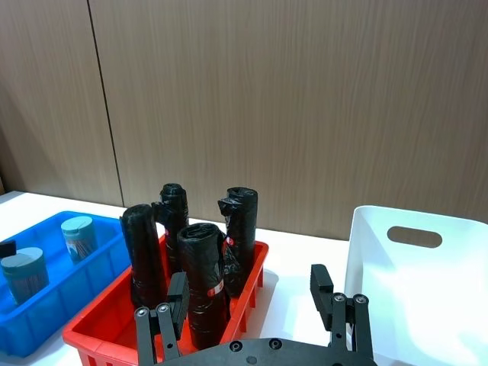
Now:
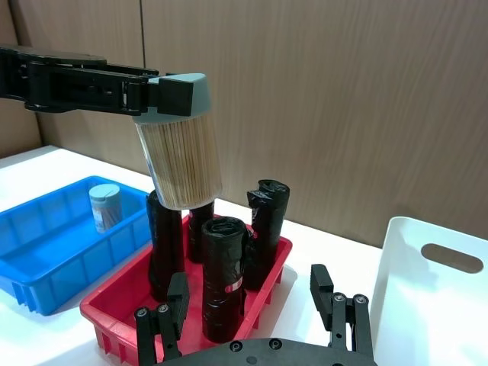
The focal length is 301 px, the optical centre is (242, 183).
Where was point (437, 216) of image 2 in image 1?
[396, 202]
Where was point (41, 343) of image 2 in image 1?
out of view
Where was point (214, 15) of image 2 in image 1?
[167, 45]
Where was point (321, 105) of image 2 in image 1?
[276, 115]
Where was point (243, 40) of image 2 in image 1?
[197, 64]
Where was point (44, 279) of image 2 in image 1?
[21, 316]
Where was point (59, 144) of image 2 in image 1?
[23, 189]
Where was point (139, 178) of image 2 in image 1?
[111, 209]
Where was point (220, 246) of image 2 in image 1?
[197, 250]
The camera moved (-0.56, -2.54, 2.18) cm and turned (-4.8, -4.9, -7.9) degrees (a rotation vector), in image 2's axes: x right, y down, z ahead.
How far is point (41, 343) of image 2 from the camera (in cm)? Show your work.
Same point in image 1: out of view, so can't triangulate
Estimated depth ≈ 35.4 cm
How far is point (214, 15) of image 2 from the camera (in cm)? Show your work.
Same point in image 1: (167, 45)
Lens distortion: small
Without the rotation = (167, 45) rotated by (4.8, 4.9, 7.9) degrees = (213, 8)
Disparity in y = 8 - 15 = -7 px, too small to triangulate
Estimated depth ≈ 54.5 cm
